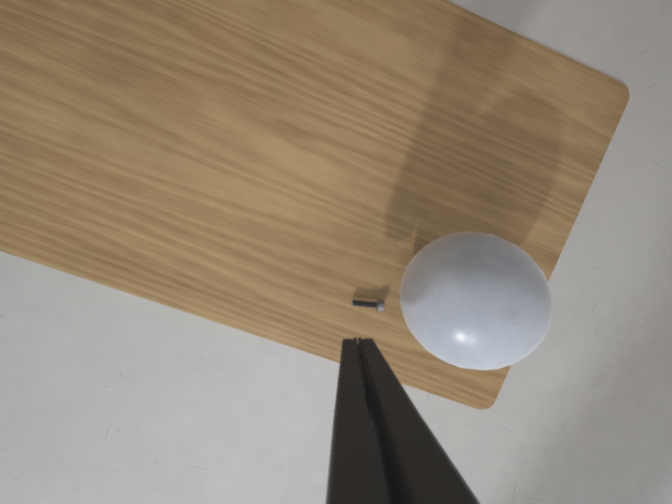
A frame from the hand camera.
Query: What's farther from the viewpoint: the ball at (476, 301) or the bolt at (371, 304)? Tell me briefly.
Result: The bolt.
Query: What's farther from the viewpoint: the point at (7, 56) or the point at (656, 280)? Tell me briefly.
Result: The point at (656, 280).
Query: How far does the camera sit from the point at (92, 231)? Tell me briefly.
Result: 156 mm from the camera.
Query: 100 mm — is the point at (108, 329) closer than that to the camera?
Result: no
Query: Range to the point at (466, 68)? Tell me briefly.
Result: About 157 mm from the camera.
